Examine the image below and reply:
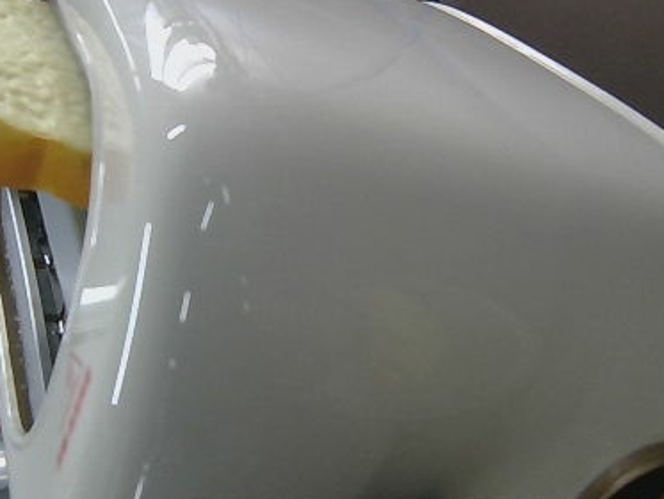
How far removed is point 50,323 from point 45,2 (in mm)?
91

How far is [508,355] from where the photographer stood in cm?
15.6

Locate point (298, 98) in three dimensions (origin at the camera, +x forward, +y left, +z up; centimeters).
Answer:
(14.6, 0.6, 2.6)

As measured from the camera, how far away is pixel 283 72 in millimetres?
152

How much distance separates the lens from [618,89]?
265 mm

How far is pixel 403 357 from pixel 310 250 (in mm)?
26

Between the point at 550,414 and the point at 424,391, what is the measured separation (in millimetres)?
31

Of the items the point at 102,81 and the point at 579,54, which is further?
the point at 579,54

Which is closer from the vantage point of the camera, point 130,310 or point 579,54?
point 130,310

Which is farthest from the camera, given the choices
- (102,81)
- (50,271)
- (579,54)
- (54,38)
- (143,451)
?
(579,54)

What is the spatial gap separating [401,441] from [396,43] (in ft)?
0.324

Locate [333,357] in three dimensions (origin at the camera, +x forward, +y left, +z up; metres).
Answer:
(0.139, 0.000, -0.018)

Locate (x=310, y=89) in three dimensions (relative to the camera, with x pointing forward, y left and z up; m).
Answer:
(0.150, 0.004, 0.029)

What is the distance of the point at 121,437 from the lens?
0.446ft

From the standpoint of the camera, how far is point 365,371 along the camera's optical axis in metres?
0.143

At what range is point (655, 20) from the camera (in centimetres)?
25.5

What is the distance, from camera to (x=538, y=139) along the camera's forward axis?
0.576 ft

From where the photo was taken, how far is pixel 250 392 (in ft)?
0.444

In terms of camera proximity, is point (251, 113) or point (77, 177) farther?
point (77, 177)

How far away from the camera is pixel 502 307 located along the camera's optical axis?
0.504 feet

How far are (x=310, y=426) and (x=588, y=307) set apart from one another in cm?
6.1

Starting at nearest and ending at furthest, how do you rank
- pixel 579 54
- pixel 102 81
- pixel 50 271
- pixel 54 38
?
pixel 102 81 → pixel 54 38 → pixel 50 271 → pixel 579 54

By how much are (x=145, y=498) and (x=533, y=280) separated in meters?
0.080
